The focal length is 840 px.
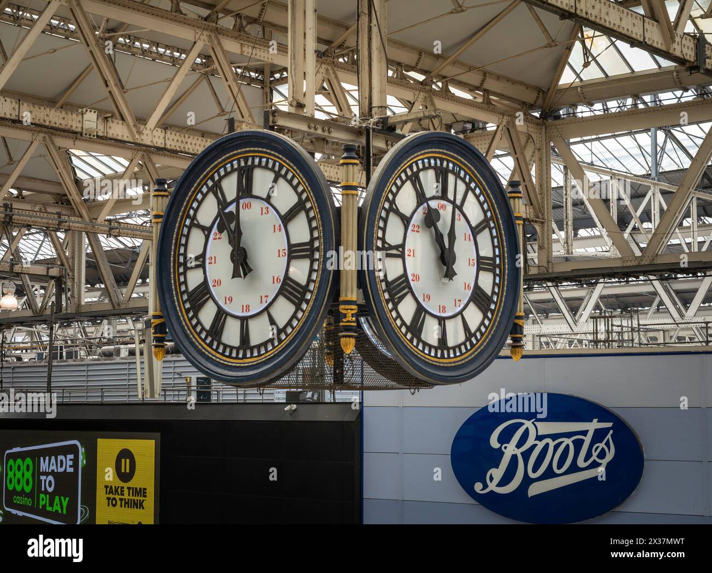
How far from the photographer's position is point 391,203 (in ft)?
13.3

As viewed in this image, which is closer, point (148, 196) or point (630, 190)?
point (148, 196)

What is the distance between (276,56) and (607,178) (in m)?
26.9

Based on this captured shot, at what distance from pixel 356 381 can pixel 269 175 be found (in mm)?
1315

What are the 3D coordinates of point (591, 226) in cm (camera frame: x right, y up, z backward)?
(1364, 345, -4862)

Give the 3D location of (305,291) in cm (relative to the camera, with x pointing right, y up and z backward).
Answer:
(-23, -2, -390)

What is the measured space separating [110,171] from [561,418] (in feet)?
91.0

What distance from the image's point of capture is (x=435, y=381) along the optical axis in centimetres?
407

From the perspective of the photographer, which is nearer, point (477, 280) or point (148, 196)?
point (477, 280)

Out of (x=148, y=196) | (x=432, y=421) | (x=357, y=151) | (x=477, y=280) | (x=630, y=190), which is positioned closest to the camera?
(x=477, y=280)

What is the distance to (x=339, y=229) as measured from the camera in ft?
12.8

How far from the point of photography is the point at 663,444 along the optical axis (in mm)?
15078

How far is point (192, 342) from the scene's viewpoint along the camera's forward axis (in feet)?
14.0

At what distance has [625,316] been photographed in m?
25.9

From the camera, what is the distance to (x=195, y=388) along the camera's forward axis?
845 inches

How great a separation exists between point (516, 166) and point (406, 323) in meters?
16.5

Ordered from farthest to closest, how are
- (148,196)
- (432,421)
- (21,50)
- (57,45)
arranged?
(148,196)
(57,45)
(432,421)
(21,50)

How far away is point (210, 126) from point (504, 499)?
1493 centimetres

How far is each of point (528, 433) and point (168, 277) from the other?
13.0 metres

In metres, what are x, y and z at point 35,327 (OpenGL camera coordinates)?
(-18.03, -2.31, -47.25)

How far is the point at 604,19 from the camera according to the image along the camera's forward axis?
10508mm

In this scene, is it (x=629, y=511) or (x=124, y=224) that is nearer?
(x=629, y=511)

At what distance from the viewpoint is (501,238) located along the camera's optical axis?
4.54m
